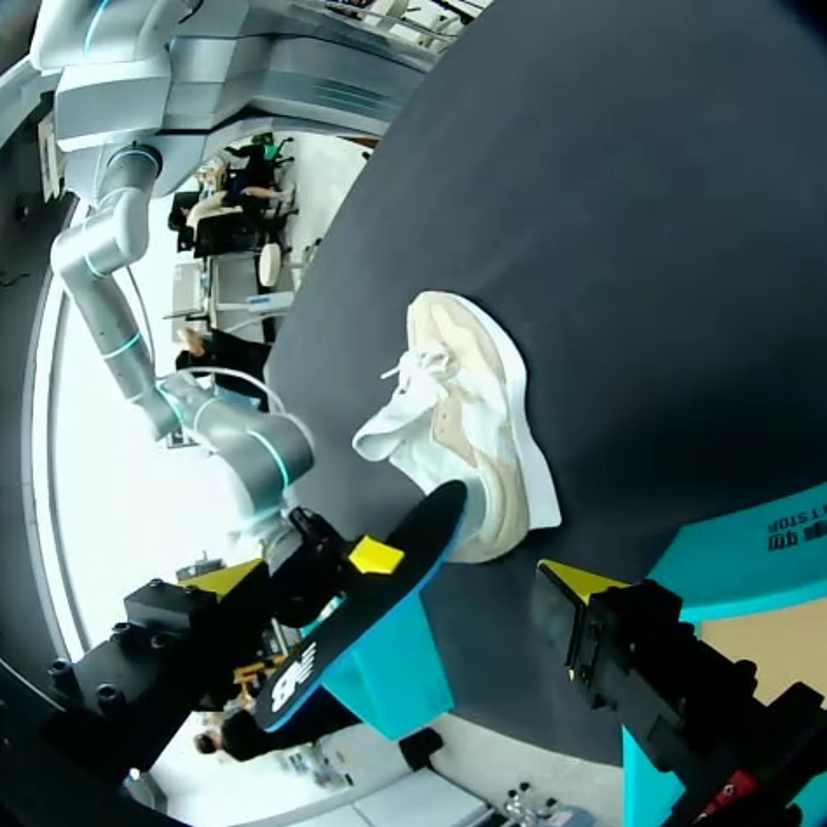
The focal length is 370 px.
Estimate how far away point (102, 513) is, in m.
2.316
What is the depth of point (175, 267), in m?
3.302
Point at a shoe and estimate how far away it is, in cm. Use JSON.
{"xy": [451, 423], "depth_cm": 30.6}
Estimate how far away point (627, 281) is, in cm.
24.5
